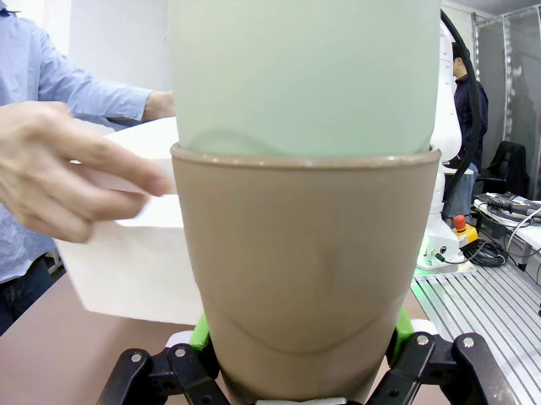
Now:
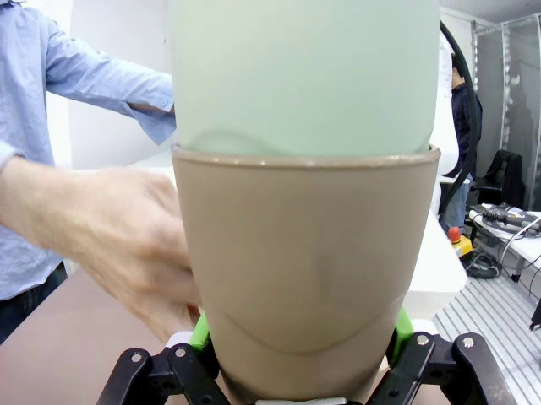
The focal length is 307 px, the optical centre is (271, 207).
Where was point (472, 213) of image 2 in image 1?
[476, 201]
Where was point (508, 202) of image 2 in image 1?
[512, 192]
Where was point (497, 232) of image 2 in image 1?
[502, 220]
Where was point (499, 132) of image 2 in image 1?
[502, 124]
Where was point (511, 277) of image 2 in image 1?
[518, 265]
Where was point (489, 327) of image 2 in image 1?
[497, 315]
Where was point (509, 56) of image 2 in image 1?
[510, 48]
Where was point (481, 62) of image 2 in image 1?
[482, 54]
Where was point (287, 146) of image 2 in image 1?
moved
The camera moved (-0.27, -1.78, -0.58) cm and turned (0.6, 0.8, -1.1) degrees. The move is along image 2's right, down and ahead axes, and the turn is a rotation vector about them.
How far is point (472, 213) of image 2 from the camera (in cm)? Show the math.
In image 1: (476, 201)
Lens distortion: too large to triangulate
Depth ≈ 99.8 cm
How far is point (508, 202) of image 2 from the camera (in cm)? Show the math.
In image 1: (512, 192)
Lens distortion: too large to triangulate
Depth ≈ 205.9 cm
